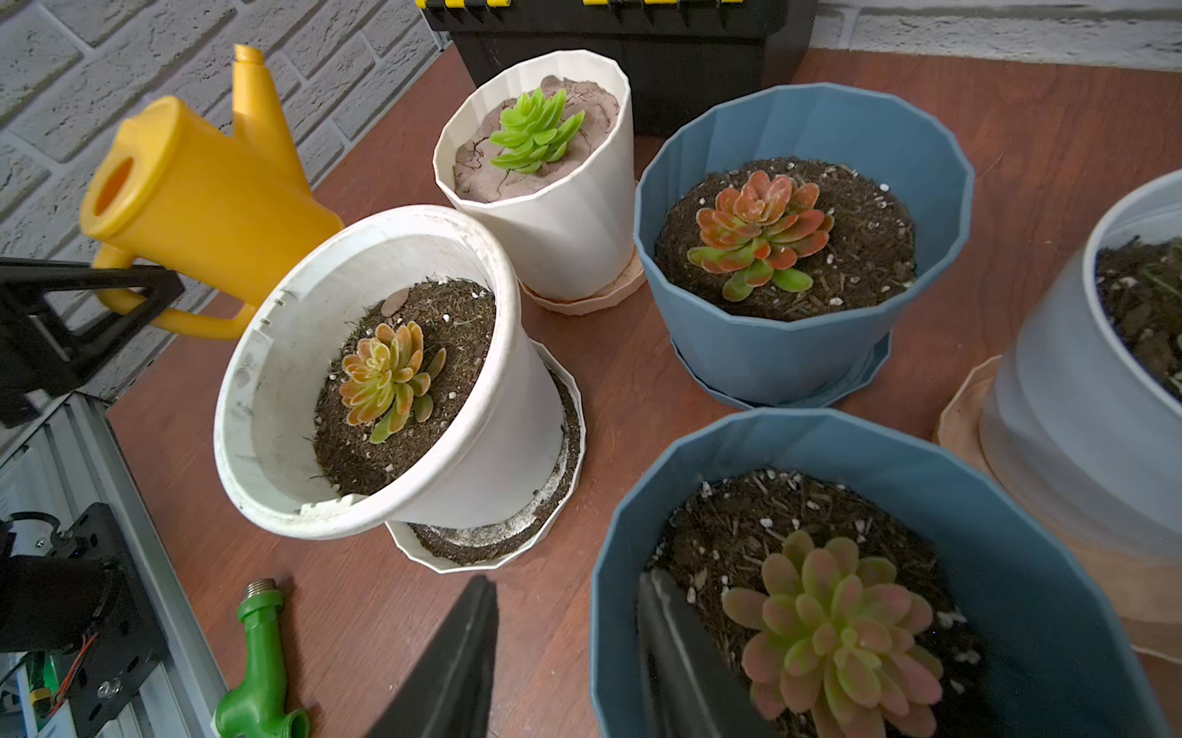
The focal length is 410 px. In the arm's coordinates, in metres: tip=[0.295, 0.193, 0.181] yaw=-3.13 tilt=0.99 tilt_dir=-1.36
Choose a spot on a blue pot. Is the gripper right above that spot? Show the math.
Blue pot: at (921, 485)
Spot straight below the gripper: (621, 601)
Error right in the picture ≈ 0.104 m
Error up in the picture ≈ 0.033 m
Picture right, in the arm's axes = (cos(yaw), sin(yaw)) = (cos(-3.13), sin(-3.13)) = (-1.000, -0.012)
Picture up, in the arm's axes = (-sin(yaw), cos(yaw)) = (0.012, -1.000)
Move = error right * picture right + error up * picture up = 0.104 * (-1.000, -0.012) + 0.033 * (0.012, -1.000) = (-0.104, -0.034) m
Goal = tip + move = (0.295, 0.193) + (-0.104, -0.034) = (0.191, 0.159) m
Distance to move = sqrt((-0.104)^2 + (-0.034)^2) = 0.109 m
Lined up (within 0.02 m)? 0.109 >= 0.02, so no
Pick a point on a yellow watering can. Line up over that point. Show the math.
Yellow watering can: at (199, 201)
Spot straight below the gripper: (621, 601)
Error right in the picture ≈ -0.230 m
Error up in the picture ≈ 0.192 m
Picture right, in the arm's axes = (cos(yaw), sin(yaw)) = (cos(-3.13), sin(-3.13)) = (-1.000, -0.012)
Picture up, in the arm's axes = (-sin(yaw), cos(yaw)) = (0.012, -1.000)
Move = error right * picture right + error up * picture up = -0.230 * (-1.000, -0.012) + 0.192 * (0.012, -1.000) = (0.232, -0.189) m
Goal = tip + move = (0.295, 0.193) + (0.232, -0.189) = (0.527, 0.004) m
Distance to move = sqrt(0.232^2 + (-0.189)^2) = 0.299 m
Already lined up (within 0.02 m)? 0.299 >= 0.02, so no
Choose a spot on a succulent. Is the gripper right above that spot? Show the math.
Succulent: at (761, 224)
Spot straight below the gripper: (621, 601)
Error right in the picture ≈ 0.076 m
Error up in the picture ≈ 0.150 m
Picture right, in the arm's axes = (cos(yaw), sin(yaw)) = (cos(-3.13), sin(-3.13)) = (-1.000, -0.012)
Picture up, in the arm's axes = (-sin(yaw), cos(yaw)) = (0.012, -1.000)
Move = error right * picture right + error up * picture up = 0.076 * (-1.000, -0.012) + 0.150 * (0.012, -1.000) = (-0.074, -0.151) m
Goal = tip + move = (0.295, 0.193) + (-0.074, -0.151) = (0.221, 0.042) m
Distance to move = sqrt((-0.074)^2 + (-0.151)^2) = 0.168 m
Lined up (within 0.02 m)? 0.168 >= 0.02, so no
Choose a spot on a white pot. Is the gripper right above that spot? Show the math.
White pot: at (564, 229)
Spot straight below the gripper: (621, 601)
Error right in the picture ≈ -0.031 m
Error up in the picture ≈ 0.196 m
Picture right, in the arm's axes = (cos(yaw), sin(yaw)) = (cos(-3.13), sin(-3.13)) = (-1.000, -0.012)
Picture up, in the arm's axes = (-sin(yaw), cos(yaw)) = (0.012, -1.000)
Move = error right * picture right + error up * picture up = -0.031 * (-1.000, -0.012) + 0.196 * (0.012, -1.000) = (0.033, -0.196) m
Goal = tip + move = (0.295, 0.193) + (0.033, -0.196) = (0.328, -0.003) m
Distance to move = sqrt(0.033^2 + (-0.196)^2) = 0.199 m
Lined up (within 0.02 m)? 0.199 >= 0.02, so no
